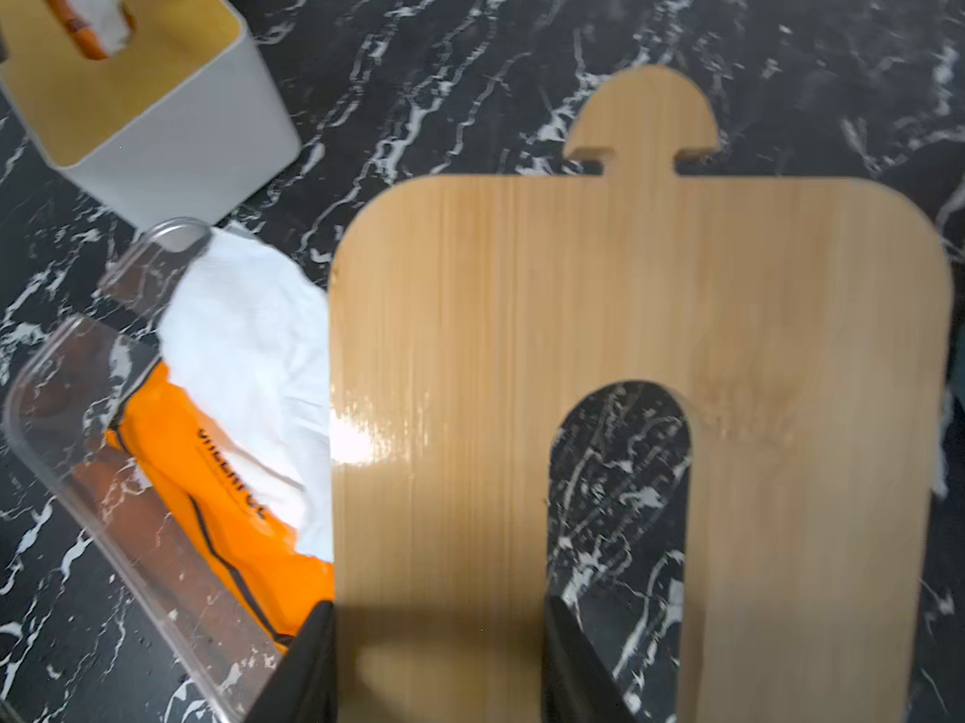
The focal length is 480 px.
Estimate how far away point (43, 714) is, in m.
0.269
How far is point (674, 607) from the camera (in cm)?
24.5
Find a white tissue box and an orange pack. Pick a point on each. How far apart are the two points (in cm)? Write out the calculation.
White tissue box: at (162, 125), depth ≈ 27.1 cm
Orange pack: at (281, 582), depth ≈ 19.9 cm
Gap across the image ≈ 22.8 cm
Depth gap = 27.1 - 19.9 = 7.2 cm
Distance = √(gap across the image² + depth gap²) = √(22.8² + 7.2²) = 23.9 cm
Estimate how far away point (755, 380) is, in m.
0.099
